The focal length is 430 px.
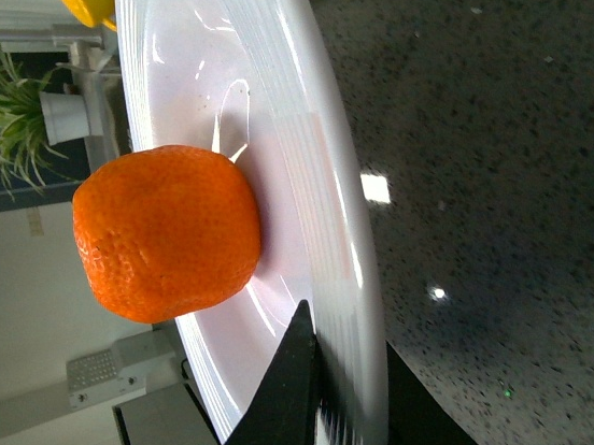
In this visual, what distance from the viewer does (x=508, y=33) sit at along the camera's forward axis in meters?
0.140

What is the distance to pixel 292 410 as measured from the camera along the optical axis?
66mm

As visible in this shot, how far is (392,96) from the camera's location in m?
0.192

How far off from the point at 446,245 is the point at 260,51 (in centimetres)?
13.8

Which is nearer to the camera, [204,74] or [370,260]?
[370,260]

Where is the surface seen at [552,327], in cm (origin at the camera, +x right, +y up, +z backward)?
(8.8, -3.6, -15.1)

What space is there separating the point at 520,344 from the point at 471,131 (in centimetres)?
8.2

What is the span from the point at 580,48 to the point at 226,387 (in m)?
0.179

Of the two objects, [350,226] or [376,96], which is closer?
[350,226]

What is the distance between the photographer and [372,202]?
0.726 feet

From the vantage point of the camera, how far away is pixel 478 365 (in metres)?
0.184

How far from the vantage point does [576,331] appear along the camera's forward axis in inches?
5.68

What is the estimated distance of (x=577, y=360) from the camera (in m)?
0.146

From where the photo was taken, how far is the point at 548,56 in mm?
132

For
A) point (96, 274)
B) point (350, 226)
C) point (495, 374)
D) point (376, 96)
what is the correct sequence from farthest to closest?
point (376, 96), point (495, 374), point (96, 274), point (350, 226)

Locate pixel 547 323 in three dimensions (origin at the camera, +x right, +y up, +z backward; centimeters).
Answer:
(8.8, -3.5, -15.2)

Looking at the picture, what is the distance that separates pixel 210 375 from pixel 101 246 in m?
0.098

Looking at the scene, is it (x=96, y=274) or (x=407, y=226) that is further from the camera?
(x=407, y=226)

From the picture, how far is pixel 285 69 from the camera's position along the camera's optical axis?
0.214 feet

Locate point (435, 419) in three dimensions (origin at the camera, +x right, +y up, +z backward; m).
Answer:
(0.021, -0.030, -0.066)

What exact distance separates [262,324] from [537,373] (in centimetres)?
10.8

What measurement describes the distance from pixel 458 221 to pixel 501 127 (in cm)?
4.2

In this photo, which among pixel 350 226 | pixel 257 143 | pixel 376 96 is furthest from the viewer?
pixel 376 96
